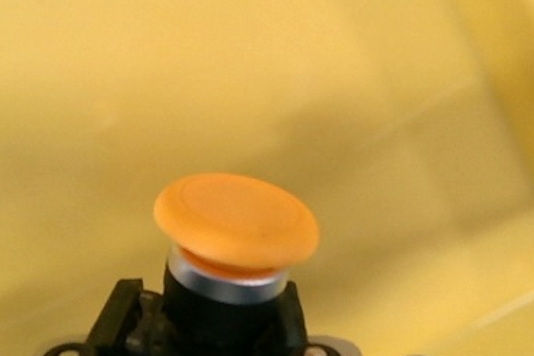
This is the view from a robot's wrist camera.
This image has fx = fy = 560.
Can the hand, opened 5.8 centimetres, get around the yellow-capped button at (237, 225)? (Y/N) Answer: Y
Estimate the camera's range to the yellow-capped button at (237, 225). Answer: 12.2 centimetres
